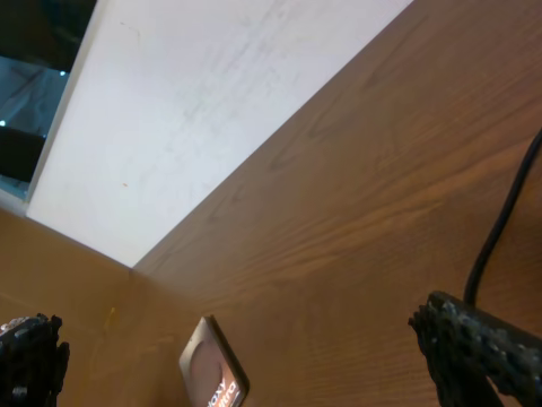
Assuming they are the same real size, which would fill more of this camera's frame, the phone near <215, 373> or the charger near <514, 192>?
The charger.
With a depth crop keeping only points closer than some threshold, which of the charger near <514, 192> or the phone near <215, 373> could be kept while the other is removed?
The charger.
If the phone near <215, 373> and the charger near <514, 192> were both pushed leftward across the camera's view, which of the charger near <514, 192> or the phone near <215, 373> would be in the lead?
The phone.
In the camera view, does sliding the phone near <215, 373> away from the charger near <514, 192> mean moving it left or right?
Left.
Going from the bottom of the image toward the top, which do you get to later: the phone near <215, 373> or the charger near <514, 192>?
The charger.
